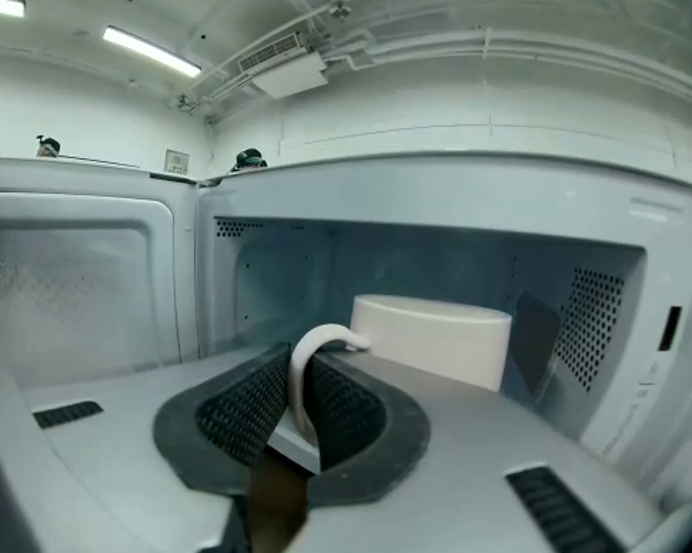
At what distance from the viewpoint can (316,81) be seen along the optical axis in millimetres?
1900

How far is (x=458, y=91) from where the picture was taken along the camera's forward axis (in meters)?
1.643

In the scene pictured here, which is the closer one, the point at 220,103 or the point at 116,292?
the point at 116,292

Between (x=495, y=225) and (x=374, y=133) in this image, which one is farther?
(x=374, y=133)

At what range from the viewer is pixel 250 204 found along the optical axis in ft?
0.440

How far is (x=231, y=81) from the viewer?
194.9cm

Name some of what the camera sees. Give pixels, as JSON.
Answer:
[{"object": "white cup", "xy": [434, 338]}]

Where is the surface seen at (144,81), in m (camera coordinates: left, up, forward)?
(2.693, 2.659, 1.395)

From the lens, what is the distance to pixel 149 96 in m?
1.692

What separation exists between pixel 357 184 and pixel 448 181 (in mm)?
43

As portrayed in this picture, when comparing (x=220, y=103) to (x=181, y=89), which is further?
(x=220, y=103)

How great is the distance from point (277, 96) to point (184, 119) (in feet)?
6.177

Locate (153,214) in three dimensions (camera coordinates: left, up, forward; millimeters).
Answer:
(141, 42, 115)

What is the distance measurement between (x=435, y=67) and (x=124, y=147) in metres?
4.234

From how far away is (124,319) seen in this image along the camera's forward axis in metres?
0.112

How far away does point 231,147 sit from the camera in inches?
113.18

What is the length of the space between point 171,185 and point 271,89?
3.051 meters

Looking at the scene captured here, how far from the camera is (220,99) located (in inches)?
90.82
